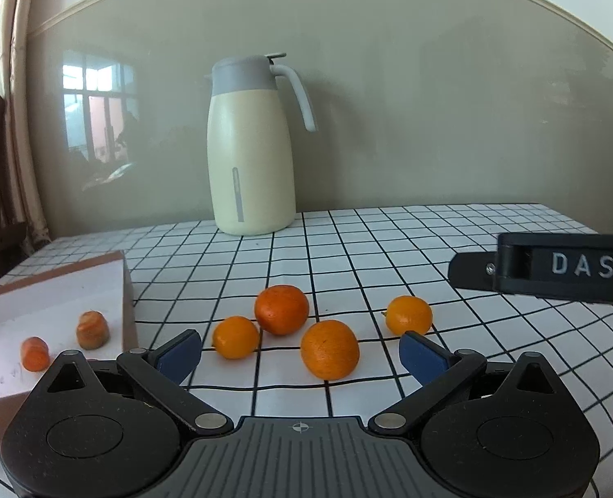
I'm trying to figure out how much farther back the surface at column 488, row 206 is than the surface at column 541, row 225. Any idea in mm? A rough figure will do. 104
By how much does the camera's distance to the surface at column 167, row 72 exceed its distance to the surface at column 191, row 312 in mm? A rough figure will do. 200
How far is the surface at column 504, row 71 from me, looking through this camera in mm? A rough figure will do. 482
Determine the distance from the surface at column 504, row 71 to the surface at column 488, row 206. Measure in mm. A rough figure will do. 317
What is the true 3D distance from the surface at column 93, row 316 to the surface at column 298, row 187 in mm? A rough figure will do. 422
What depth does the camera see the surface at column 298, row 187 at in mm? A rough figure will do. 561
